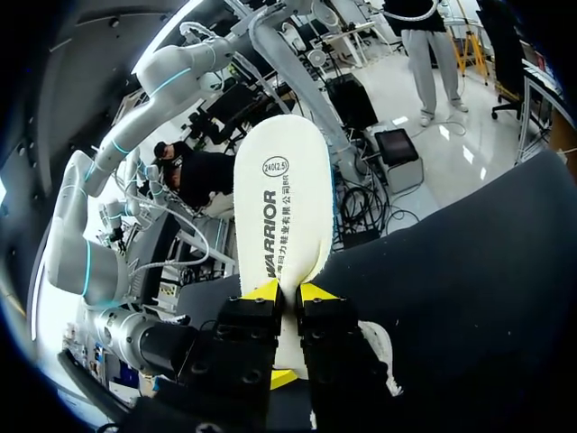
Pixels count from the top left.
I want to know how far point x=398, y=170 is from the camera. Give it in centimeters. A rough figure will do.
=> Around 86cm
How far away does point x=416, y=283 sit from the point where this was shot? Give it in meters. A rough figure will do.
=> Around 0.21m
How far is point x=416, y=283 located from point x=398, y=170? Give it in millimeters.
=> Around 817mm
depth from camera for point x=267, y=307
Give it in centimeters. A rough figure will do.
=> Around 8cm
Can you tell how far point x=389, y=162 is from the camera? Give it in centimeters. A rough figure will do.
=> Around 85cm
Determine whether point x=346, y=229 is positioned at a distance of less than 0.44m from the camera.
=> No
